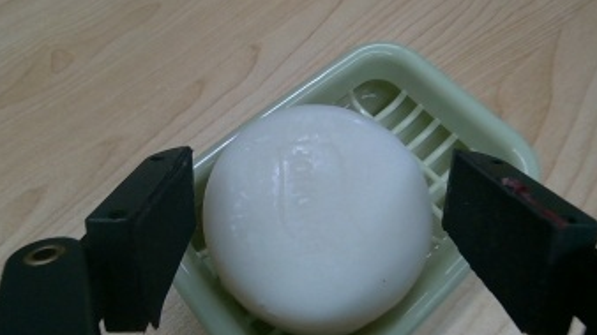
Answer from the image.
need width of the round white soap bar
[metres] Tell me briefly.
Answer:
I'd put it at 0.061 meters.
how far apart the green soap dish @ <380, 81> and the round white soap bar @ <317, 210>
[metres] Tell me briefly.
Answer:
Best guess: 0.075 meters.
